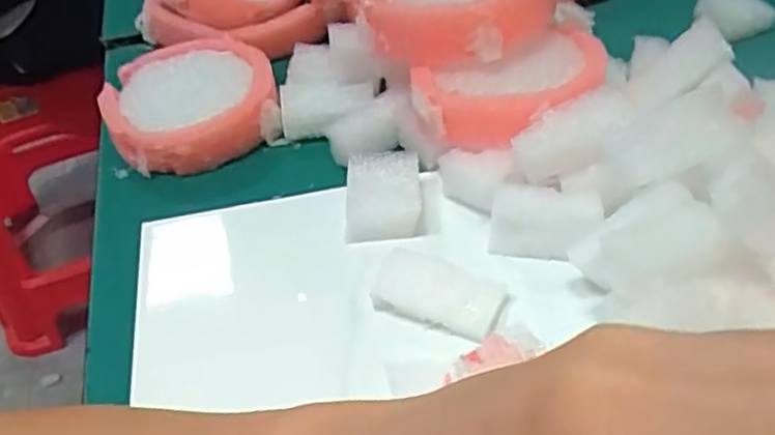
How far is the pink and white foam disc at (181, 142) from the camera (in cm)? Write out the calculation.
Endpoints: (97, 99), (274, 99)
Real span ≈ 10.5 cm
Apparent span = 274 - 97 = 177 px
Focal length ≈ 740 px
Distance from the camera = focal length * real span / apparent span = 740 * 10.5 / 177 = 43.9 cm
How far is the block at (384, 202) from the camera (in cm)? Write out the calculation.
Endpoints: (384, 151), (384, 239)
Real span ≈ 4.3 cm
Apparent span = 239 - 151 = 88 px
Distance from the camera = focal length * real span / apparent span = 740 * 4.3 / 88 = 36.2 cm
